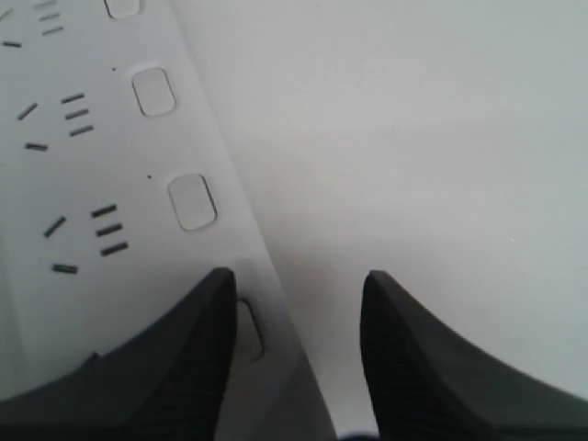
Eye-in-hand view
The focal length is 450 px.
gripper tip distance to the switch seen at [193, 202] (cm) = 4.8
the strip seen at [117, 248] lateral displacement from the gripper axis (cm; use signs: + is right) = -5.1
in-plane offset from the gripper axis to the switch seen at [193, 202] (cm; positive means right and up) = [-3.1, 2.6]
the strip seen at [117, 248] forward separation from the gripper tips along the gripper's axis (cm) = 1.6
